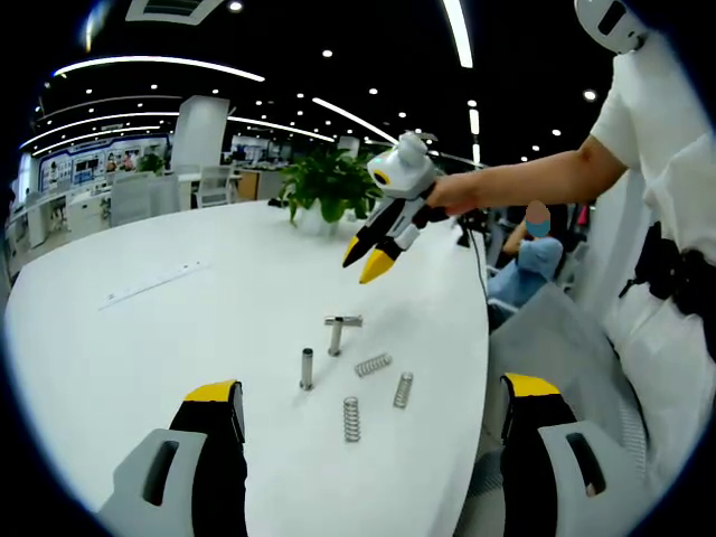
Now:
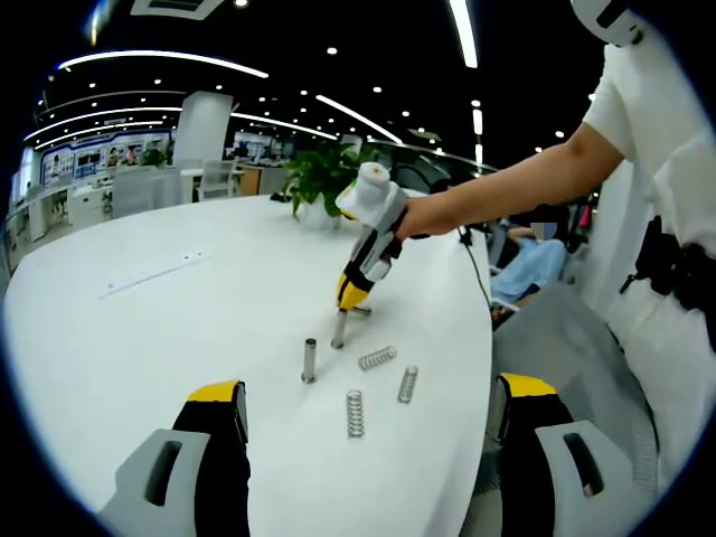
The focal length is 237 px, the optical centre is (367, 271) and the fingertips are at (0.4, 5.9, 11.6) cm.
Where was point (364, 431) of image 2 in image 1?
[360, 436]
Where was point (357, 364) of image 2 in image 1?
[353, 371]
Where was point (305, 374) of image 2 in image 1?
[303, 381]
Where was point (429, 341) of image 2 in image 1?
[425, 345]
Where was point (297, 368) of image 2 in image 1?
[294, 376]
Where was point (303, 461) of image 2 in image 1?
[302, 465]
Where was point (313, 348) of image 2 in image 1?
[310, 357]
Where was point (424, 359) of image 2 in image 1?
[420, 364]
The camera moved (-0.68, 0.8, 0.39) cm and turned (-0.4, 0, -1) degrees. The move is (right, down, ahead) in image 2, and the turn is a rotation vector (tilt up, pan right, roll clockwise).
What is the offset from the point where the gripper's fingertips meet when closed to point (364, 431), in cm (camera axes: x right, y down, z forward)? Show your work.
Same point in image 1: (360, 436)
Lens distortion: too large to triangulate
Depth by eye ≈ 19.5 cm
Right of the camera ≈ -0.3 cm
Down from the camera ≈ 15.8 cm
Offset = (right, down, depth) - fingertips = (-0.3, 15.8, 19.5) - (0.4, 5.9, 11.6) = (-0.7, 9.9, 7.9) cm
Between the fingers? no
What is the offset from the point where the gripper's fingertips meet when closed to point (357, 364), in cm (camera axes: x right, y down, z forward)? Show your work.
Same point in image 1: (353, 371)
Lens distortion: small
Without the rotation = (353, 371) rotated by (0.4, 0, 1) degrees = (351, 369)
Parallax in x = 351 - 357 = -6 px, too small to triangulate
Depth by eye ≈ 28.5 cm
Right of the camera ≈ -1.3 cm
Down from the camera ≈ 11.8 cm
Offset = (right, down, depth) - fingertips = (-1.3, 11.8, 28.5) - (0.4, 5.9, 11.6) = (-1.7, 5.9, 16.9) cm
Between the fingers? no
